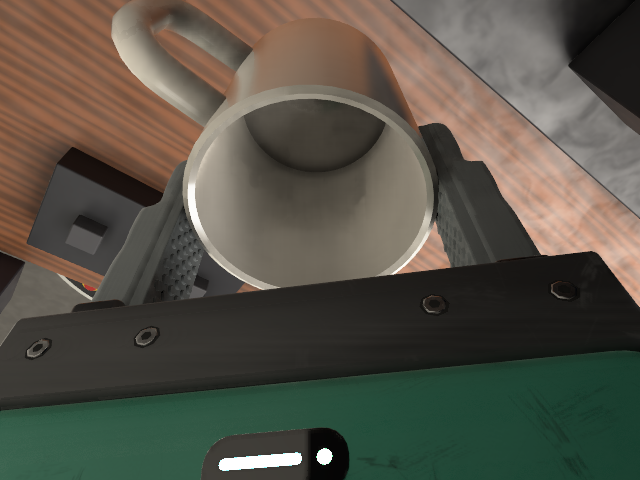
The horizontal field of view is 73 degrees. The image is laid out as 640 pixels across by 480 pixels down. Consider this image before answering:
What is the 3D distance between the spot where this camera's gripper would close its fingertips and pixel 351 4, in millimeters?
250

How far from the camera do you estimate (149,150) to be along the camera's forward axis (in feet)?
1.416

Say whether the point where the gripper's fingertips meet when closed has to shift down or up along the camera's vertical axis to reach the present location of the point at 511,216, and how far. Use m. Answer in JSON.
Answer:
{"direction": "down", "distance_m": 0.022}

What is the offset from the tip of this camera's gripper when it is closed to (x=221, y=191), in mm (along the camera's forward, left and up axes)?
(-7, 32, -11)

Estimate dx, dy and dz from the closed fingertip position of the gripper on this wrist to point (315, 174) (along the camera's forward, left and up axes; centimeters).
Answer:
(4.8, -0.1, 0.4)

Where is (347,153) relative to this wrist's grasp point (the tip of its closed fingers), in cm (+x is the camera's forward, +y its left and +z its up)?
(4.3, -1.6, 1.3)

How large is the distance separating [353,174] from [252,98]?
98 mm

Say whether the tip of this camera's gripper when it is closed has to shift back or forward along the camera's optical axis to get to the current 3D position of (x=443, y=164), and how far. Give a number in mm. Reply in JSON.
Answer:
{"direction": "back", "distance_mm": 32}

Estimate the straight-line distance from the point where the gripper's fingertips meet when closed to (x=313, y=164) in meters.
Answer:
0.048

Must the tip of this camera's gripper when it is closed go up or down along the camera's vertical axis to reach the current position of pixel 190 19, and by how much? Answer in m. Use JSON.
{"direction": "up", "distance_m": 0.048}

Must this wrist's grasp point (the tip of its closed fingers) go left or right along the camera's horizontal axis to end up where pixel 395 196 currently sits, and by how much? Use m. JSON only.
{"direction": "right", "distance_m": 0.031}

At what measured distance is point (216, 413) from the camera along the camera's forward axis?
0.062 m

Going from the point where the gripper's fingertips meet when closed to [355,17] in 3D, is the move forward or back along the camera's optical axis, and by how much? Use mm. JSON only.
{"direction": "forward", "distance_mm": 194}

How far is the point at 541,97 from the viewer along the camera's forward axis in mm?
378

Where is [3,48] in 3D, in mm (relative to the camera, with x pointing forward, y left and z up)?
(370, 270, 163)

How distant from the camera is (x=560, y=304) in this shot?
68 mm

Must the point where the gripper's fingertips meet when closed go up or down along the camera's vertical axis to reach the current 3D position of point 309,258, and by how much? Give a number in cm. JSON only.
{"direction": "down", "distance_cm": 3.5}

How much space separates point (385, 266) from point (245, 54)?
9.4 cm

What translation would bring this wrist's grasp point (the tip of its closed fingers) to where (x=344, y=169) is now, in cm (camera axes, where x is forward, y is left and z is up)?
(4.6, -1.5, 0.6)

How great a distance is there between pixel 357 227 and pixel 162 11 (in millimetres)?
99
